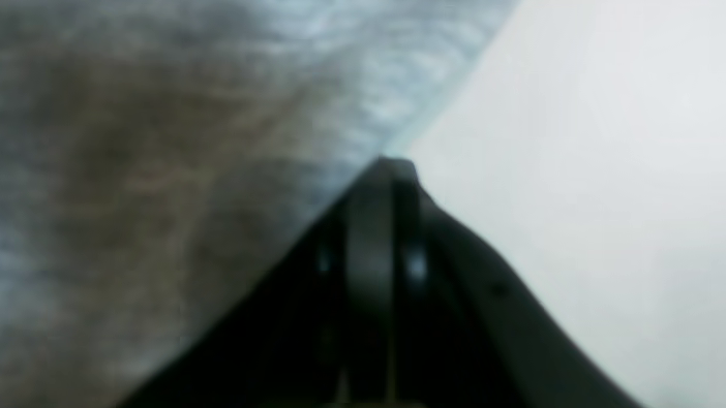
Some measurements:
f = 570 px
the grey cloth near (27, 81) distance from lens - 0.13 meters
range to the spot at pixel (46, 103) - 0.13 meters
the spot at pixel (331, 80) depth estimate - 0.12 meters
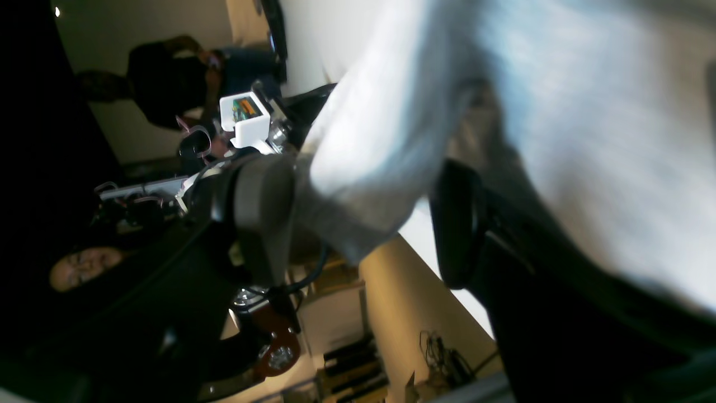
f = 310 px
the spot at pixel (134, 192) distance from lens - 0.83 meters
range to the spot at pixel (155, 196) - 0.84 meters
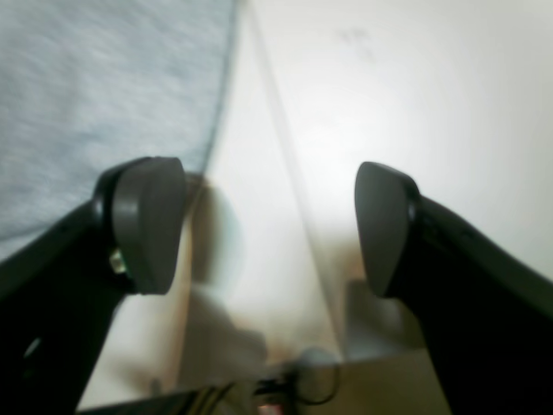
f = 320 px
the T-shirt near (41, 116) distance from lens - 0.16 meters
range to the bare table near (473, 116) - 0.12 meters
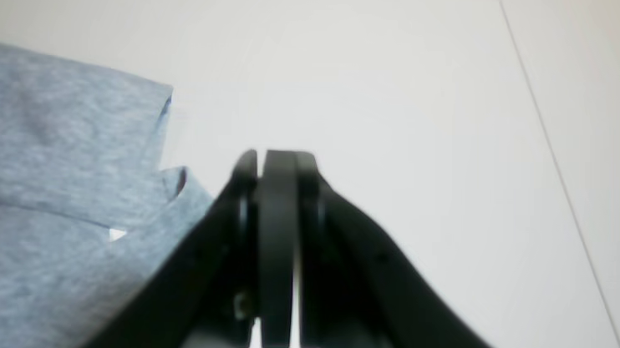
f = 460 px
the spot at pixel (275, 2) distance from lens - 0.35 meters
range to the spot at pixel (607, 330) - 0.27 meters
